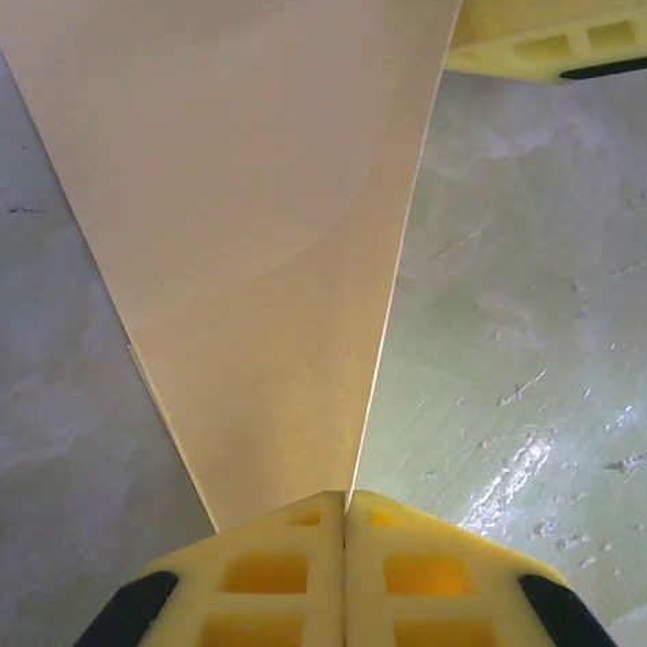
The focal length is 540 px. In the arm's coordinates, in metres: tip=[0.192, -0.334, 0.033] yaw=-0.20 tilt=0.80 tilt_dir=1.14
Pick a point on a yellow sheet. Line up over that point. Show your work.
Yellow sheet: at (244, 223)
Going straight down, the gripper lands at: (323, 482)
Gap right in the image ≈ -0.020 m
Gap up in the image ≈ 0.055 m
Image right, in the arm's axes = (cos(yaw), sin(yaw)) = (cos(-0.20), sin(-0.20)) = (0.980, -0.199)
Image up, in the arm's axes = (-sin(yaw), cos(yaw)) = (0.199, 0.980)
Move = gap right · image right + gap up · image up = -0.020 · (0.980, -0.199) + 0.055 · (0.199, 0.980) = (-0.009, 0.058) m
Target = tip + move = (0.192, -0.334) + (-0.009, 0.058) = (0.183, -0.276) m
Distance to move = √((-0.009)² + 0.058²) = 0.059 m
Lined up already (within 0.02 m)? 0.059 ≥ 0.02, so no
